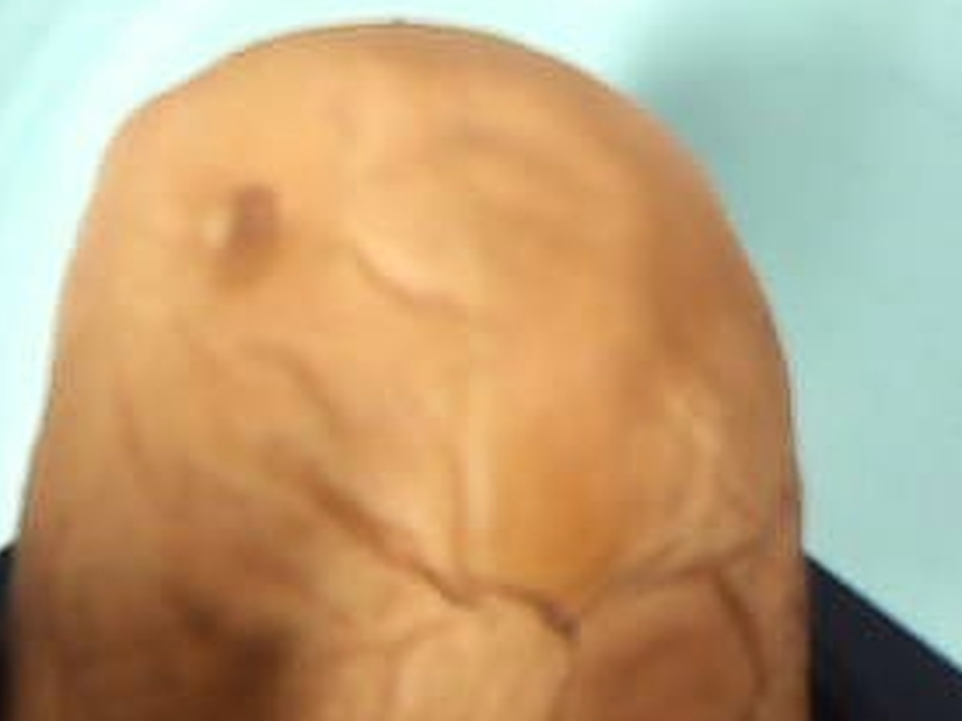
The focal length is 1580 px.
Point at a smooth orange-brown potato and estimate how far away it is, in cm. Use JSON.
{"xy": [407, 649], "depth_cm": 8.0}
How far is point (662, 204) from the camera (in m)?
0.097
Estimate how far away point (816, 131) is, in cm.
18.8
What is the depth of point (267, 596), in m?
0.082
